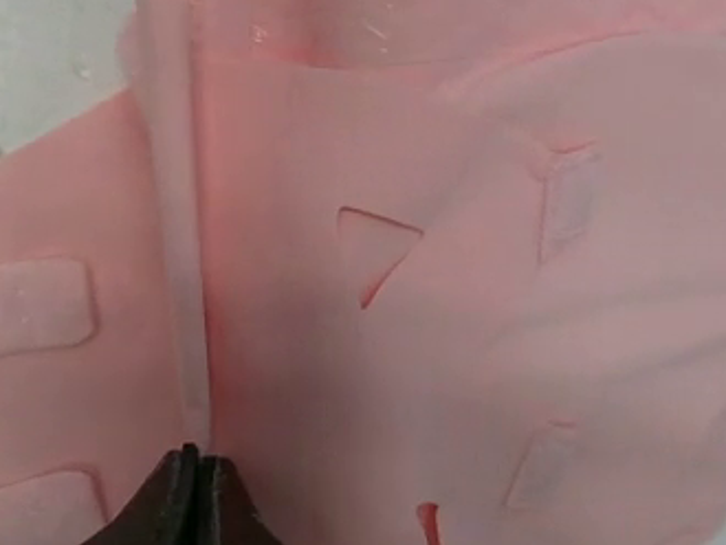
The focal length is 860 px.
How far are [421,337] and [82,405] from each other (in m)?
0.075

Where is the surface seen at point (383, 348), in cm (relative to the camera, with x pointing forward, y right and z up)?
(15.1, 0.3, -1.3)

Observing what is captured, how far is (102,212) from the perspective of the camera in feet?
0.584

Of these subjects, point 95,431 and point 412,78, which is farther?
point 95,431

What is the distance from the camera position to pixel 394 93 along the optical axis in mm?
149

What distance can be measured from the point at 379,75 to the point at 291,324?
0.143 feet

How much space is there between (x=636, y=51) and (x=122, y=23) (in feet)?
0.336

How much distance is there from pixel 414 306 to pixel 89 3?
0.094 meters

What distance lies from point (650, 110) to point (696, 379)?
61 millimetres

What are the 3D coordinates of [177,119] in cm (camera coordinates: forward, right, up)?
(14.6, -3.1, 2.6)

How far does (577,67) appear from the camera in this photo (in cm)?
17.0

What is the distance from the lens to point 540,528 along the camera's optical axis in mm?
186

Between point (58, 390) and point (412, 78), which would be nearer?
point (412, 78)

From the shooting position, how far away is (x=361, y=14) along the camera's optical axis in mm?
148

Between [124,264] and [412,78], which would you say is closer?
[412,78]

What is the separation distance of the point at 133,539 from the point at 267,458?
0.052m

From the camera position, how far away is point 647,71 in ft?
0.588

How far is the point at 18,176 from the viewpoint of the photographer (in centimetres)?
17.3

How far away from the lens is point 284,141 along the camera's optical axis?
0.472 ft

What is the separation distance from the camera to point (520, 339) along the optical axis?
17.1 centimetres

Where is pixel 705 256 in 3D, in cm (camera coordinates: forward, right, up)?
(19.1, 7.0, 0.3)
